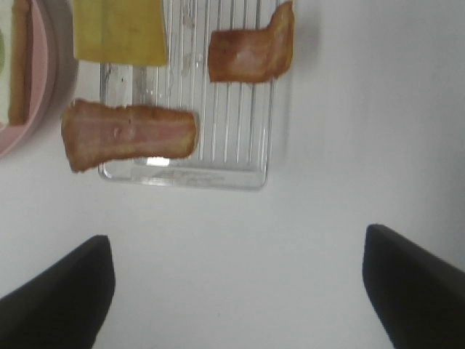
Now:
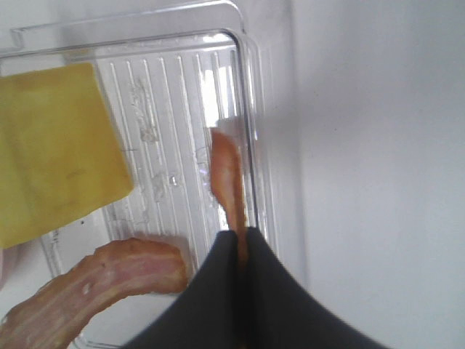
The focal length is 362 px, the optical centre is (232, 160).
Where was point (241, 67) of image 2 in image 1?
out of view
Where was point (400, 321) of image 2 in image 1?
[351, 188]
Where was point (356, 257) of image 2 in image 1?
[325, 133]
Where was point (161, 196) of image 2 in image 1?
[184, 77]
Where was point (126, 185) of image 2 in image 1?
[162, 58]
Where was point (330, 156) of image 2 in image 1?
[316, 53]
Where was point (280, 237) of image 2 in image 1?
[273, 116]
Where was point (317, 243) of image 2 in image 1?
[299, 121]
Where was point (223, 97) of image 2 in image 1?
[249, 1]
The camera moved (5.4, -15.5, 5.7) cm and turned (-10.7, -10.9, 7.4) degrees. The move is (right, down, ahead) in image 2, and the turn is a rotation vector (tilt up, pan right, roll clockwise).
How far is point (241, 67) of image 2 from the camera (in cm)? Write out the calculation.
Match in image 1: out of view, so can't triangulate
Depth by eye ≈ 20.6 cm
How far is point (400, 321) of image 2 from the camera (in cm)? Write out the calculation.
Match in image 1: (351, 188)
Lens distortion: small
Corrected for the turn = (351, 188) rotated by (10.7, 10.9, -7.4) degrees = (433, 98)
Disparity in y = 98 − 321 = -223 px
Pixels from centre = 98 − 160 = -62 px
Depth = (focal length × move down − pixels from centre × move ahead) ÷ disparity = (362 × (-15.5) − (-62) × 5.7) ÷ (-223) = (-5611 − (-353.4)) ÷ (-223) = -5257.6 ÷ (-223) = 23.6 cm
